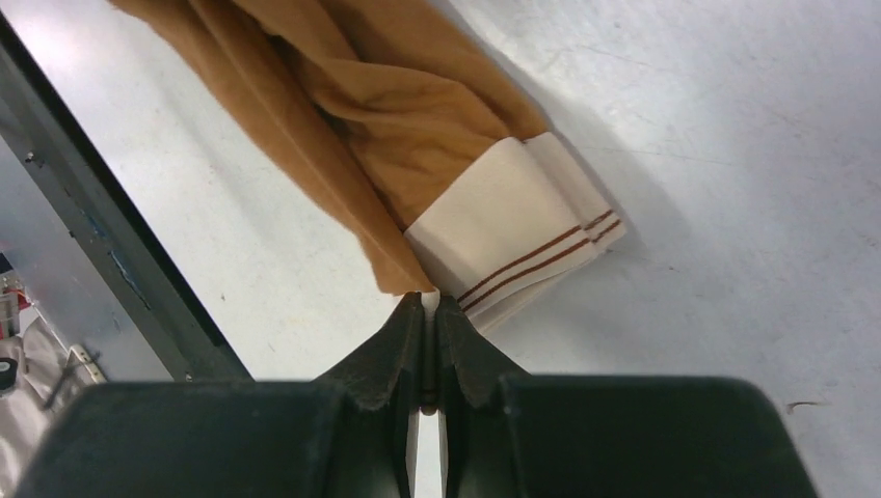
Is the target, the fabric @ (x=371, y=99), left or right of where the fingers are?
Left.
How far away from the viewer does the fabric @ (x=371, y=99) sit?
14.7 centimetres.
